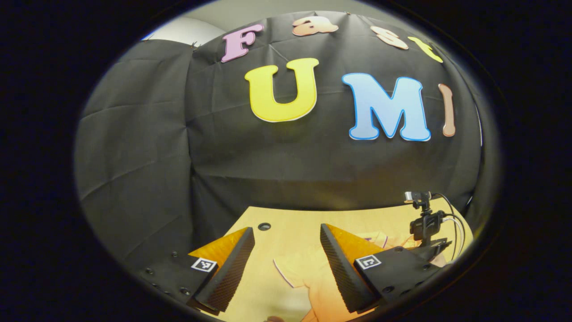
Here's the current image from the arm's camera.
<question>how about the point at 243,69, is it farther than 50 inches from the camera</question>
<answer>No.</answer>
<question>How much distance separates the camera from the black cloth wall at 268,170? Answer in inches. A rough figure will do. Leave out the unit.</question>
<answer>28</answer>
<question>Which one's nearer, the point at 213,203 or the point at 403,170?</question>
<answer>point at 403,170</answer>
